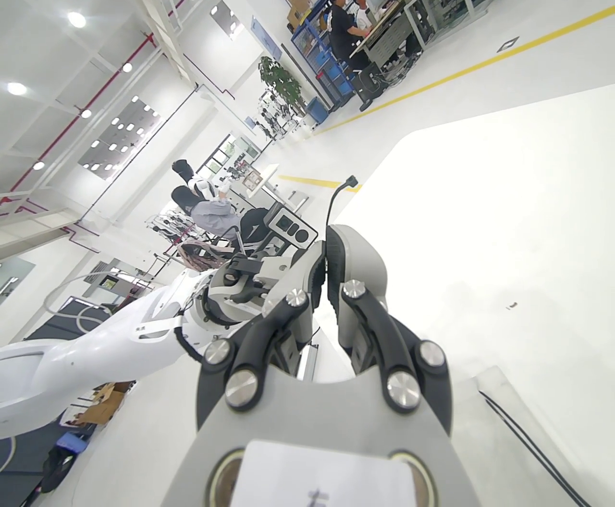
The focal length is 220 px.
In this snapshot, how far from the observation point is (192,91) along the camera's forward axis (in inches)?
205.39

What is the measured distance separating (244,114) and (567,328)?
6.595 meters

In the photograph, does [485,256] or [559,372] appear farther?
[485,256]

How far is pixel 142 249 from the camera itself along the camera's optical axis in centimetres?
530.3

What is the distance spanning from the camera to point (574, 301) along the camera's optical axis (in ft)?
0.713

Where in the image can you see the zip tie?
(331,205)

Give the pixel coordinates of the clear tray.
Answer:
(499, 384)

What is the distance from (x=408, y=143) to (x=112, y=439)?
4.398m

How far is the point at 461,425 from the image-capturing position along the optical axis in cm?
21.9

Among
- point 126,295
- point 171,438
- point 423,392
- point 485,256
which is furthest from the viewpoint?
point 126,295

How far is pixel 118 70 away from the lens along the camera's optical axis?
15.228 ft

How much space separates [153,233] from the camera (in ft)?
17.468

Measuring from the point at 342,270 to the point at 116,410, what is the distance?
16.418 feet

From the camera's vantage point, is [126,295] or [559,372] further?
[126,295]

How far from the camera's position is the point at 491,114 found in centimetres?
45.6

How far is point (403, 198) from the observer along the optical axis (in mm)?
500

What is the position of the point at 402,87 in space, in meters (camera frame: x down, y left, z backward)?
(-2.090, -1.072, -2.985)

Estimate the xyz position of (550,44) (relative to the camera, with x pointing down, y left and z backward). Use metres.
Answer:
(-1.374, -1.601, -1.513)

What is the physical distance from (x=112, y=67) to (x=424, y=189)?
7.193 meters
